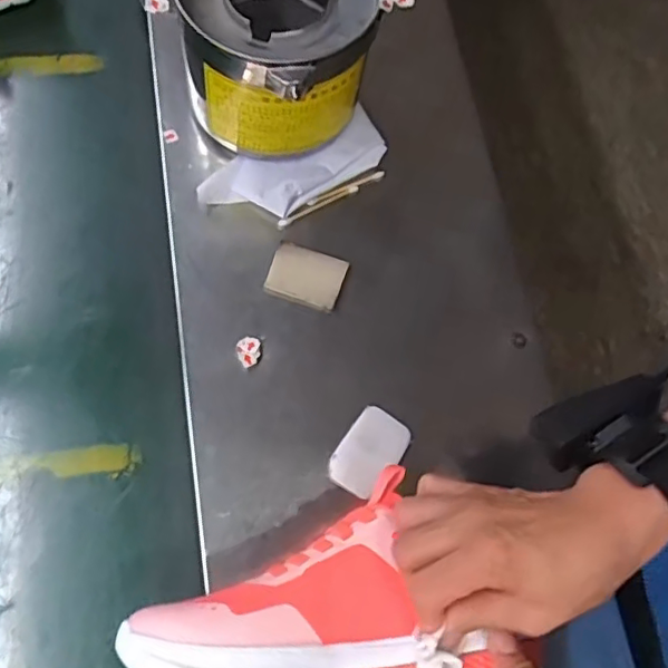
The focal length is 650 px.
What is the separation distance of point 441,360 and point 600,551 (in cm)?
20.0

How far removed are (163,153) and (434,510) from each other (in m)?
0.34

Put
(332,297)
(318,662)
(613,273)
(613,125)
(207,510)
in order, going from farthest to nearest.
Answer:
(613,125) → (613,273) → (332,297) → (207,510) → (318,662)

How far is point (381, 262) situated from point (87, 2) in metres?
0.35

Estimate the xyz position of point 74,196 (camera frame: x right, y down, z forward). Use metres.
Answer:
(-0.210, -0.111, 0.516)

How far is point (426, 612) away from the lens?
322mm

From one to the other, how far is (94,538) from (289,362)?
18.0 cm

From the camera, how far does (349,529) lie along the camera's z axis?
0.38 metres

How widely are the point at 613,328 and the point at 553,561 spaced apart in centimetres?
110.5

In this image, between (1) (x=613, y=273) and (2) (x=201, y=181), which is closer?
(2) (x=201, y=181)

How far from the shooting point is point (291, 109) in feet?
1.49

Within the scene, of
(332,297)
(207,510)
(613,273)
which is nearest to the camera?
(207,510)

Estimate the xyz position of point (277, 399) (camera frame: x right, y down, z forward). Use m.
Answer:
(-0.040, 0.046, 0.455)

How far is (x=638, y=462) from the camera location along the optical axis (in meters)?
0.32

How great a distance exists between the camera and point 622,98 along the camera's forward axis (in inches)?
55.17

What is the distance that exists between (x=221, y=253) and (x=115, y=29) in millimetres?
229

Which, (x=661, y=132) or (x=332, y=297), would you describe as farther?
(x=661, y=132)

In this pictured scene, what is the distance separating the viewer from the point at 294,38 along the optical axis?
1.425ft

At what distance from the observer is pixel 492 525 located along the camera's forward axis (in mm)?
322

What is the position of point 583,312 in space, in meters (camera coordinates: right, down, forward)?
(0.477, -0.040, 1.274)

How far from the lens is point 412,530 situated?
1.131ft

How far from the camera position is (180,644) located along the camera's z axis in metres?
0.32

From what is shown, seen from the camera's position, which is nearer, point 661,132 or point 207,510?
point 207,510
